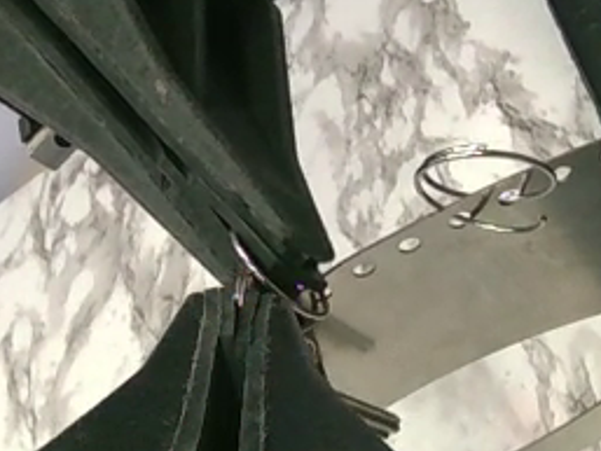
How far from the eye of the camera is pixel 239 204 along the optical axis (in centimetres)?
16.4

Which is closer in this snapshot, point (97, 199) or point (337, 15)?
point (337, 15)

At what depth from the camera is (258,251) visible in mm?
166

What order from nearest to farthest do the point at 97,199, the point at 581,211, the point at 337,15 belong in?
the point at 581,211
the point at 337,15
the point at 97,199

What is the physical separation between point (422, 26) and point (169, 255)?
249mm

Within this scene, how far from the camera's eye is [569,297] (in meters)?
0.174

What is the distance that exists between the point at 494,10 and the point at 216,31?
16.78 inches

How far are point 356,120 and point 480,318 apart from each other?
46.1cm

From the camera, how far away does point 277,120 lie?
0.190 metres

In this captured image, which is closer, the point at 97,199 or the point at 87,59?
the point at 87,59

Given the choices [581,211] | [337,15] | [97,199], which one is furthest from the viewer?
[97,199]

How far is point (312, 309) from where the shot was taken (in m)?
0.163

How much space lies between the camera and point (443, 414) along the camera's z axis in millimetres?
479

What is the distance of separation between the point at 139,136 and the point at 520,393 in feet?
1.108

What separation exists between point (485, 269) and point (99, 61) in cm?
7.9

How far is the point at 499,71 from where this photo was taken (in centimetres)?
56.4

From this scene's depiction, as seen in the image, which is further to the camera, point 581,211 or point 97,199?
point 97,199

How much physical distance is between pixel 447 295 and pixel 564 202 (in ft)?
0.088

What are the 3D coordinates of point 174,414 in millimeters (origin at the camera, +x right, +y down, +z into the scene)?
(-13, 20, 96)

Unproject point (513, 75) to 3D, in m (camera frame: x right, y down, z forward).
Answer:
(0.128, -0.091, 0.554)

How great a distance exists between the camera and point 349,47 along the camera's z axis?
2.179 feet

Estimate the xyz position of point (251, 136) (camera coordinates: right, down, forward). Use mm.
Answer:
(-10, -17, 179)

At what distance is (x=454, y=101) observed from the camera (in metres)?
0.576
